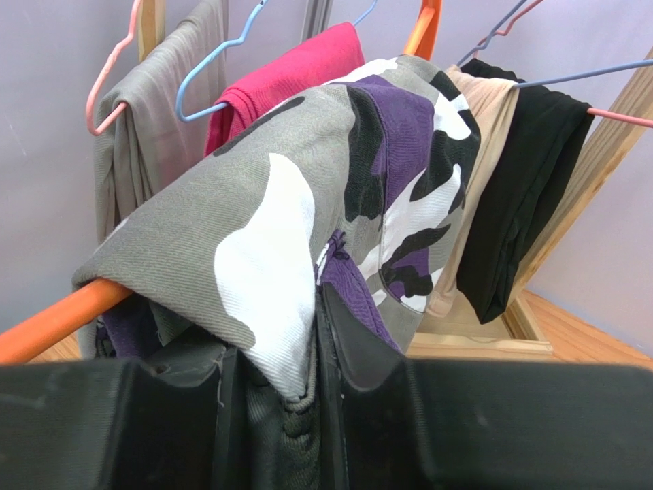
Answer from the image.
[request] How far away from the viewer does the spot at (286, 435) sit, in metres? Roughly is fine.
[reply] 0.09 m
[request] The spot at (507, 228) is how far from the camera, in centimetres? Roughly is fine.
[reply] 46 cm
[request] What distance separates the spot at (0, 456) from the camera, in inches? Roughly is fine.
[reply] 1 in
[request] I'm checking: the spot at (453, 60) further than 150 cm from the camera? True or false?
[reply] False
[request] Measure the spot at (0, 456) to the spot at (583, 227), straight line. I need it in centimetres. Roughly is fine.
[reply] 80 cm
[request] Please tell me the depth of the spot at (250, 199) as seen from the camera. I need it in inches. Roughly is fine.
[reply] 4 in
